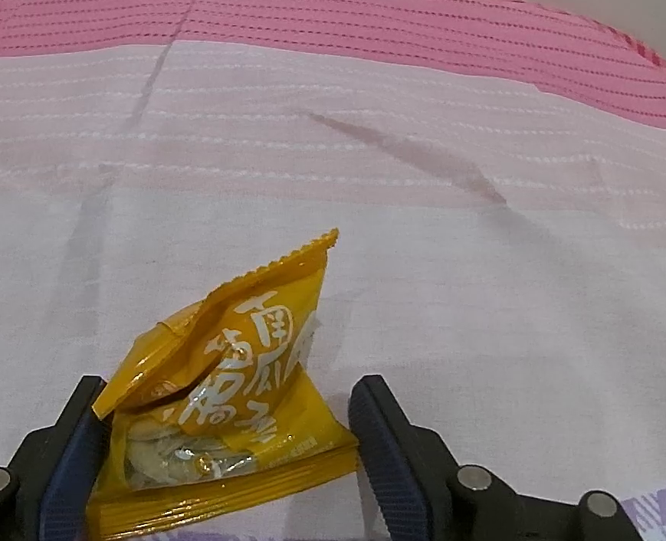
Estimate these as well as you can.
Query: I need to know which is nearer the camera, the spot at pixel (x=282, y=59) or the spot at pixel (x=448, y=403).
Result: The spot at pixel (x=448, y=403)
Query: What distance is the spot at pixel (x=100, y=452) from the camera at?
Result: 87 millimeters
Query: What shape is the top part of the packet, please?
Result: A slanted, pointed peak
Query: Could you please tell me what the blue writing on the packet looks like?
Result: The large writing on the packet is actually white rather than blue, and it looks like East Asian characters.
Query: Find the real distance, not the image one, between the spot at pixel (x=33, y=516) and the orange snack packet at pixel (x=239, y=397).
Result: 50 millimeters
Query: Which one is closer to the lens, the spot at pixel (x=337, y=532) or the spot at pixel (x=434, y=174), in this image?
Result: The spot at pixel (x=337, y=532)
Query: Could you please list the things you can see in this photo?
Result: There is a small wrapped packet, a pair of dark gripper fingers and a patterned cloth.
